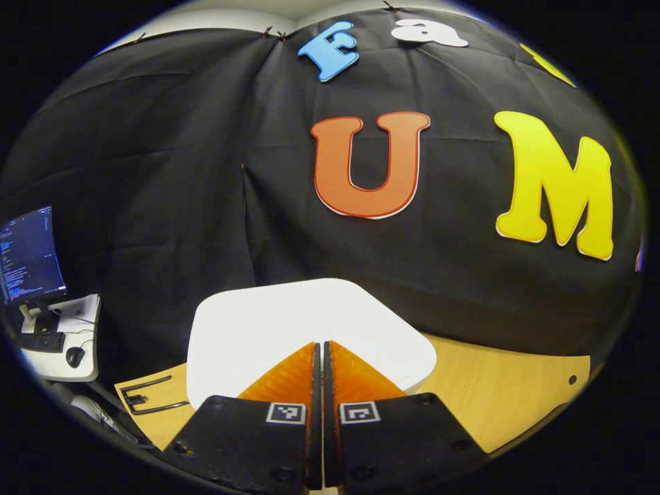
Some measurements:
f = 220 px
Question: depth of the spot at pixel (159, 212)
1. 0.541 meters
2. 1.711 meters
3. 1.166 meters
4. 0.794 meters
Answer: 1. 0.541 meters

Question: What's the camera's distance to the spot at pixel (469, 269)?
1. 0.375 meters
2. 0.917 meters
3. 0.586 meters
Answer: 1. 0.375 meters

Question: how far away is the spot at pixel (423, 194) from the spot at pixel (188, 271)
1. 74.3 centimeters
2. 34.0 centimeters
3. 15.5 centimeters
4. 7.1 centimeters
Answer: 1. 74.3 centimeters

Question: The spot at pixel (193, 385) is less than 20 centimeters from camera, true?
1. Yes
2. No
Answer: 1. Yes

